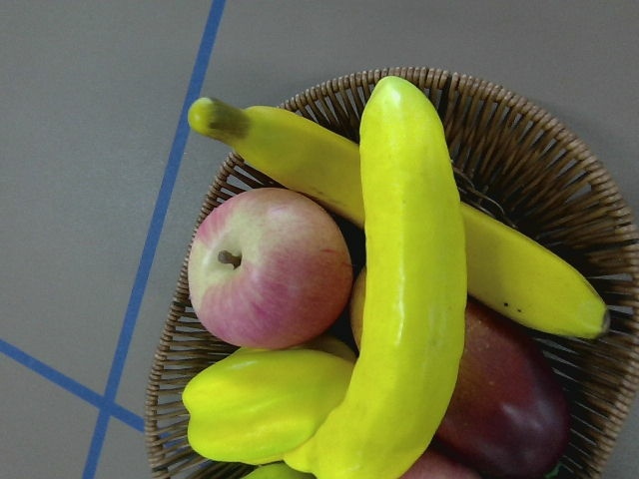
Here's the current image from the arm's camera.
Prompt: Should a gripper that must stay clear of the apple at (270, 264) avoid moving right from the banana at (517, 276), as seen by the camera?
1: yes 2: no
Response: 2

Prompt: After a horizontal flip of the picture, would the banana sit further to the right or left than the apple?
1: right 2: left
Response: 2

